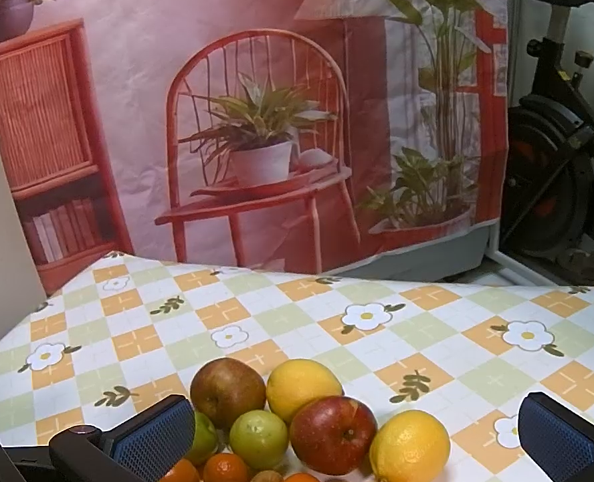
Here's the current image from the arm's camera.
> Judge whether the spot at pixel x=157, y=137 lies more than 39 centimetres away from the camera. True or false?
true
> What depth does the camera see the spot at pixel x=582, y=142 at, in centimeters? No need to be exact. Number only.
115
> Estimate the camera's range to the spot at pixel x=449, y=11. In centimeters, please. No need to be exact. Number only.
111
> the depth at the spot at pixel x=502, y=264, in centimeters? No need to be exact. Number only.
146
